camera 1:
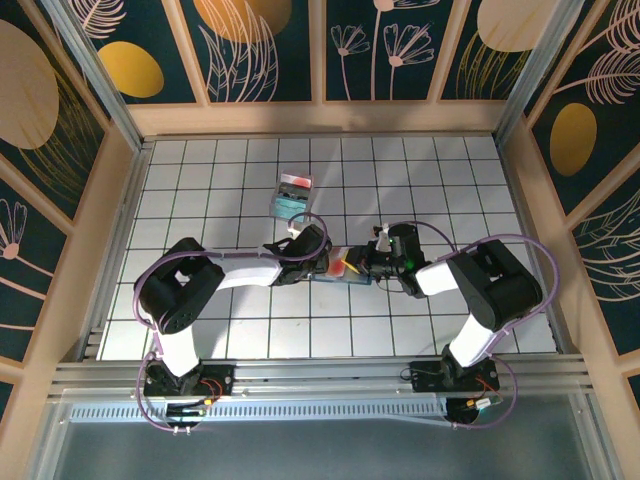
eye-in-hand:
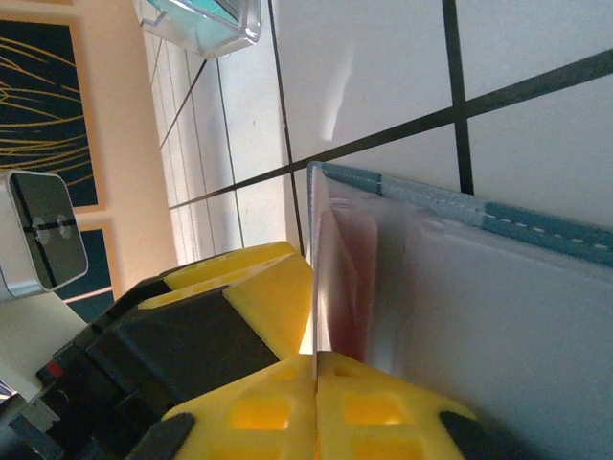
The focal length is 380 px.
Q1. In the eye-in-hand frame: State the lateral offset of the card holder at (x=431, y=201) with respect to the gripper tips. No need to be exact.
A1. 3 centimetres right.

